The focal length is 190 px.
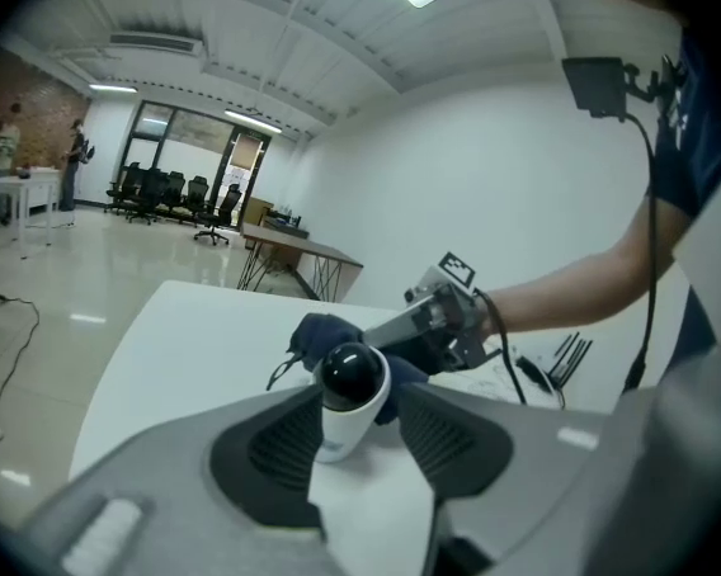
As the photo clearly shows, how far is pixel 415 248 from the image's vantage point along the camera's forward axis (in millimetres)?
1310

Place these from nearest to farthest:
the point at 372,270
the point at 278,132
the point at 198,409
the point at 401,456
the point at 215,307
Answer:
the point at 198,409, the point at 401,456, the point at 215,307, the point at 372,270, the point at 278,132

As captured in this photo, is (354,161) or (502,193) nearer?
(502,193)

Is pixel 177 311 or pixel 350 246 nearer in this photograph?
pixel 177 311

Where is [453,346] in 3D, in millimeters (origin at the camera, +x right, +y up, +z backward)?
(108, -68, -204)

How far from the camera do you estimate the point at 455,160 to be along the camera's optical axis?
114.5 cm

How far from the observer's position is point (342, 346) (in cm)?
14.4

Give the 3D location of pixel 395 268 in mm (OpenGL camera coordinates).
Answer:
(262, 148, -1417)

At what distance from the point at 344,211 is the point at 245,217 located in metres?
3.21

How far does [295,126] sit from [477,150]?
14.245 ft

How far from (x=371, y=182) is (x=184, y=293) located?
1.92 meters

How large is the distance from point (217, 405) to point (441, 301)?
0.27 m

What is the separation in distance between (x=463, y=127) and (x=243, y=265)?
118.39 inches

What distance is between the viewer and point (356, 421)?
0.12m

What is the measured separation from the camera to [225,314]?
0.960ft

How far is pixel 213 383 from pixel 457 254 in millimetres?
1207

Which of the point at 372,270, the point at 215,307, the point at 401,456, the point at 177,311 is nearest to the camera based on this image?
the point at 401,456

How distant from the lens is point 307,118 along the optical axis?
119.42 inches

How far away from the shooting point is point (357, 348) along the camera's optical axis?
0.470 ft

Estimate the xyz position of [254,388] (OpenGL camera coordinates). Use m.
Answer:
(-0.125, -0.119, -0.191)

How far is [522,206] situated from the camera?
0.81m

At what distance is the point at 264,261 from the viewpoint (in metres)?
2.72
